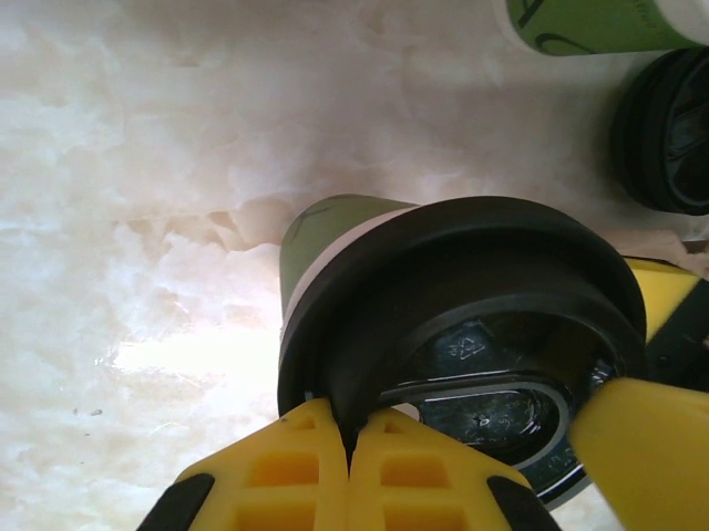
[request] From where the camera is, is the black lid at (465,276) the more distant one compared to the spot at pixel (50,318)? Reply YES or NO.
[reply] NO
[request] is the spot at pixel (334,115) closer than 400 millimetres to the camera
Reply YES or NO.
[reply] YES
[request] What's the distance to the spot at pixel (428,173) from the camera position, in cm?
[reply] 23.1 centimetres
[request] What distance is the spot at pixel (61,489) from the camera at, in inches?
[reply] 9.1 inches
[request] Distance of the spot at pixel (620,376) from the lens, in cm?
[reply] 9.0 centimetres
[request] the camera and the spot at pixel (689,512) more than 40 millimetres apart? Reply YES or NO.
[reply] YES
